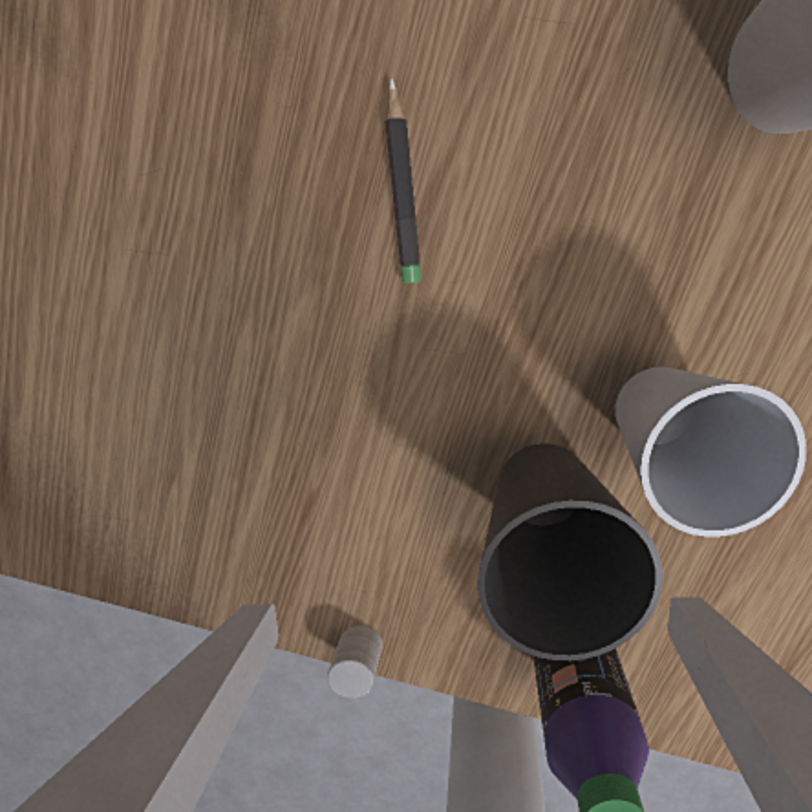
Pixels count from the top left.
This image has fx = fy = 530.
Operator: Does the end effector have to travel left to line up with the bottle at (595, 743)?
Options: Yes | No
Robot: No
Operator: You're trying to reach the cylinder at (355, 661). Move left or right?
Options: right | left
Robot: left
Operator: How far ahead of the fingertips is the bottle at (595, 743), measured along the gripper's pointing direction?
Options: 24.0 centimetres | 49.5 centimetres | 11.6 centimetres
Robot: 11.6 centimetres
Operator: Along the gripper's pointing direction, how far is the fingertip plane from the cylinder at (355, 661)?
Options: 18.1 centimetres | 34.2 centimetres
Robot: 18.1 centimetres
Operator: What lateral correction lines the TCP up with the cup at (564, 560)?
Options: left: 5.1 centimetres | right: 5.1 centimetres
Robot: right: 5.1 centimetres
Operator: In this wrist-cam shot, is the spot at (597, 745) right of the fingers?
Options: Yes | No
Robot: Yes
